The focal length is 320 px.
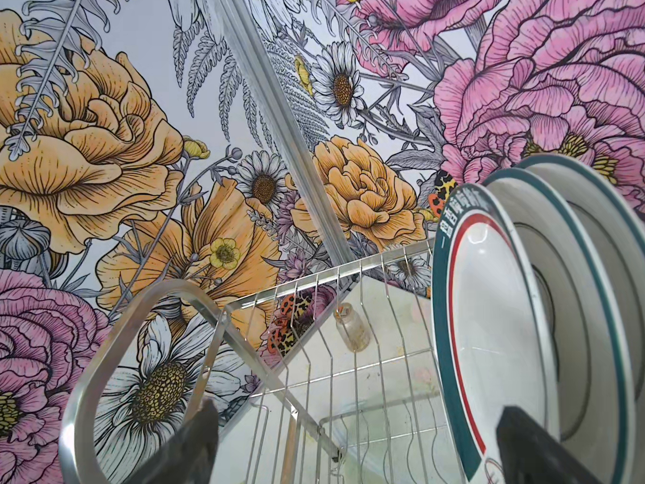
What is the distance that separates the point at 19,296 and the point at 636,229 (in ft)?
2.006

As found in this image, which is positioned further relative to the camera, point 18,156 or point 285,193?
point 285,193

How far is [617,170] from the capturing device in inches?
11.68

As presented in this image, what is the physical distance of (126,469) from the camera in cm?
57.5

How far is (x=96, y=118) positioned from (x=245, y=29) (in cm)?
25.9

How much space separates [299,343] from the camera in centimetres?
73.4

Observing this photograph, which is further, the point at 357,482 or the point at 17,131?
the point at 357,482

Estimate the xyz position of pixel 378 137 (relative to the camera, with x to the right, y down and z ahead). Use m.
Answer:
(0.092, -0.157, 0.505)

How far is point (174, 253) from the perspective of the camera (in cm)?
56.0

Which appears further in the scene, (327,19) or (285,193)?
(285,193)

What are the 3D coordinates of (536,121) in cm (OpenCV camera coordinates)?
(23.7, -12.4, 32.6)

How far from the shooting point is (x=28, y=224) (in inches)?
17.61

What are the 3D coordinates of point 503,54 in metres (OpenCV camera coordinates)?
(0.191, -0.184, 0.315)

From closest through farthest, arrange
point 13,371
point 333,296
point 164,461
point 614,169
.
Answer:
1. point 164,461
2. point 614,169
3. point 13,371
4. point 333,296

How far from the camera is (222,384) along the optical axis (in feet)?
2.172

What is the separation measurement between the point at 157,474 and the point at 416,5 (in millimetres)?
429

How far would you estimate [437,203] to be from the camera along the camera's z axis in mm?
500

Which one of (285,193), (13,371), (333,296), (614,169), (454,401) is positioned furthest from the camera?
(333,296)

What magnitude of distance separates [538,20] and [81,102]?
54.2 cm

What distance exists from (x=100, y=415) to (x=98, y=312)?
0.510 feet

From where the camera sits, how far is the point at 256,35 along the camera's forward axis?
0.552 meters

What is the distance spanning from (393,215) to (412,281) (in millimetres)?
157

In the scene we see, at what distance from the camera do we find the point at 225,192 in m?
0.596
